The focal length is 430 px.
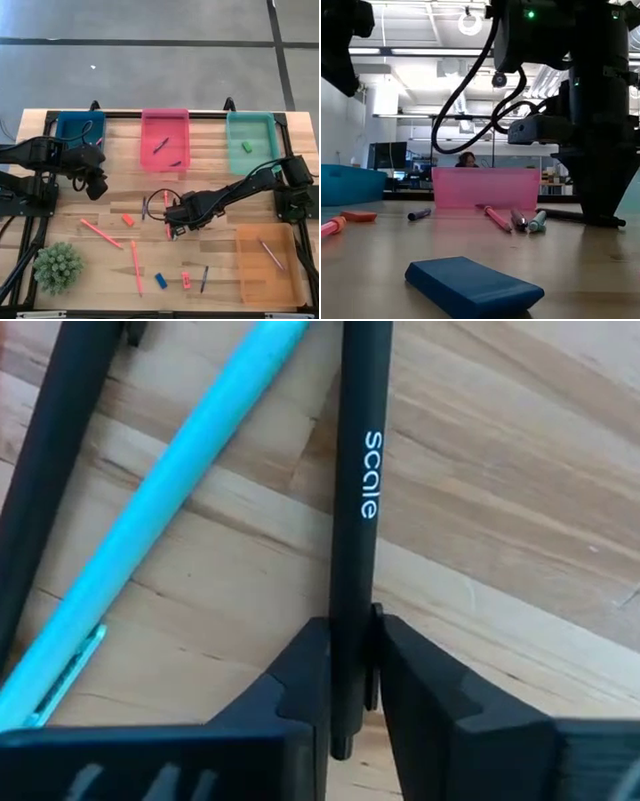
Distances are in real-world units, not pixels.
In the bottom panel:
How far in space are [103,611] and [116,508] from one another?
0.023m

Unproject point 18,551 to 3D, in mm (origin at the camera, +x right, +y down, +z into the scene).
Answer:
(-63, -2, 90)

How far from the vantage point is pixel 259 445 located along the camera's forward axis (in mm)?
93

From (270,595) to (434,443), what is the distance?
51mm

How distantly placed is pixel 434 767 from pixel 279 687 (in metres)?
0.027

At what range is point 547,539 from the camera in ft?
0.342

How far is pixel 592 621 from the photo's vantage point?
0.112m

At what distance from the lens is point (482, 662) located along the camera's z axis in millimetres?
112

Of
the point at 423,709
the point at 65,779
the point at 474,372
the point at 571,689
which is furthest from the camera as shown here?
the point at 571,689

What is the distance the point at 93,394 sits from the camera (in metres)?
0.085

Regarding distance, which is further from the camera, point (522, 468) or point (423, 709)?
point (522, 468)

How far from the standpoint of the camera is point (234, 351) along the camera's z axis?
0.087 meters

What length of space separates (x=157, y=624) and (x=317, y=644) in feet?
0.133

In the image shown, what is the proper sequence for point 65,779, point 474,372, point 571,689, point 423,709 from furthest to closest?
point 571,689, point 474,372, point 423,709, point 65,779

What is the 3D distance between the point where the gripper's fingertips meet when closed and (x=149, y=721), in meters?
0.058

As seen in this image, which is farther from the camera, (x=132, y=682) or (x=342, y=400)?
(x=132, y=682)

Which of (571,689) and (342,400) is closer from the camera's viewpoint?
(342,400)

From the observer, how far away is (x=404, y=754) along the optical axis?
0.272 feet

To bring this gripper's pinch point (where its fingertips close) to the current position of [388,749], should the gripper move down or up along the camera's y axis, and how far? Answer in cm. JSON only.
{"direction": "down", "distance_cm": 3.3}

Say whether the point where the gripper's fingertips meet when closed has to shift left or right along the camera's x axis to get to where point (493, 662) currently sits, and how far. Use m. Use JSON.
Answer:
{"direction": "right", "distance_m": 0.035}

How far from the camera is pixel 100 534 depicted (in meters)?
0.095

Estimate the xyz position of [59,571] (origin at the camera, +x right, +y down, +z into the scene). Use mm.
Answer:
(-59, 2, 97)

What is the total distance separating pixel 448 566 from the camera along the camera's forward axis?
10.4 cm

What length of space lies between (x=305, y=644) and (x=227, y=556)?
28mm

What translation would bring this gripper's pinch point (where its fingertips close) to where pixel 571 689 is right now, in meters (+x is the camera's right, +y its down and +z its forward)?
(0.058, 0.016, 0.008)

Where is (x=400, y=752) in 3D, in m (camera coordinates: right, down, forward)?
(0.016, 0.038, 0.085)
